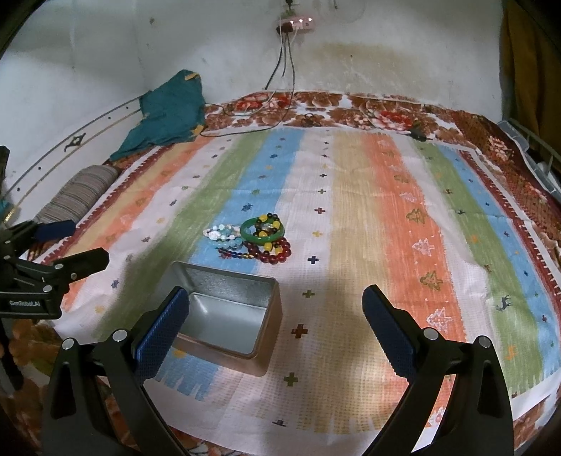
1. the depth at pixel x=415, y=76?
695 mm
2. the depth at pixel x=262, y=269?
317 mm
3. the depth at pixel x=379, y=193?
415 mm
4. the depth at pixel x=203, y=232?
379 mm
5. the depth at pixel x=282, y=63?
834 mm
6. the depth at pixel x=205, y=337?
237 mm
